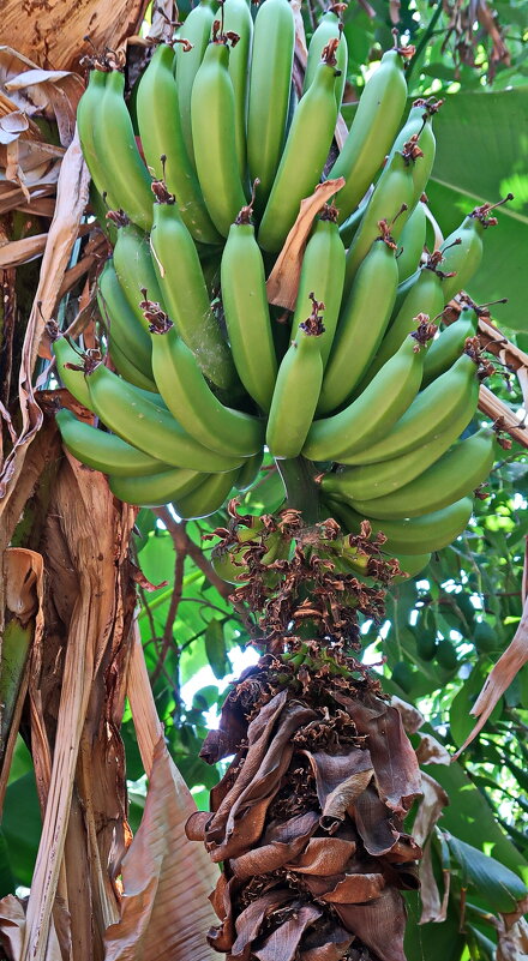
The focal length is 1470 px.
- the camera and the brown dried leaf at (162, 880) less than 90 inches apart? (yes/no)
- Yes
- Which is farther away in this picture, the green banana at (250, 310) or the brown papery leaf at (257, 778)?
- The green banana
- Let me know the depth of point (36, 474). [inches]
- 48.7 inches
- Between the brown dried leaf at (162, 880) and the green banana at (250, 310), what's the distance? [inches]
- 17.5 inches
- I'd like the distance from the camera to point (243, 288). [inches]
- 42.9 inches
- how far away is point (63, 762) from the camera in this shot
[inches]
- 45.7 inches
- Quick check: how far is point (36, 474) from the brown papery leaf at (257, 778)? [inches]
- 15.7 inches
